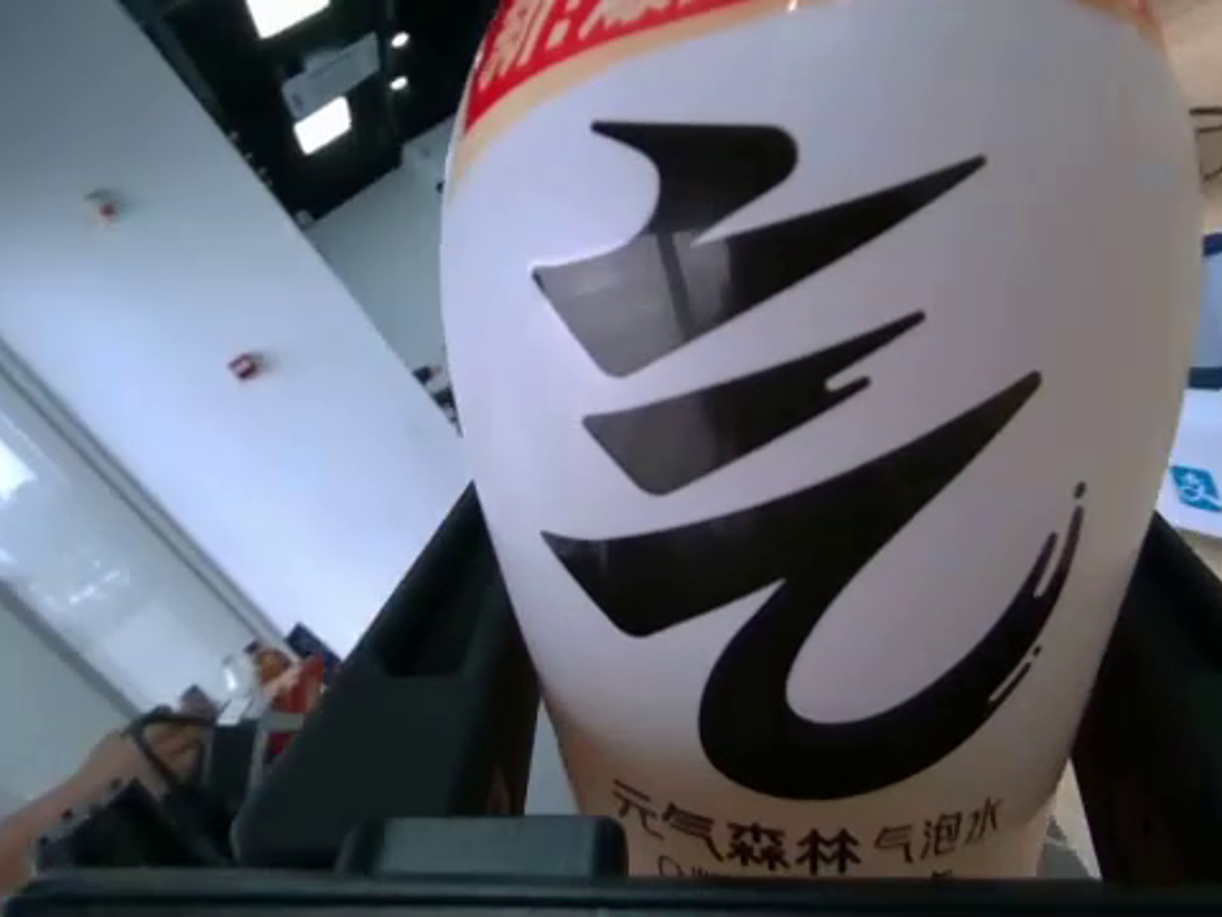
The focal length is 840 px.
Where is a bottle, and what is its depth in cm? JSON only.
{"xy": [823, 215], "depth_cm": 5.7}
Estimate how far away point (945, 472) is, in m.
0.064
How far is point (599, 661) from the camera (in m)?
0.075
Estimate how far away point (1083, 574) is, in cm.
7.2
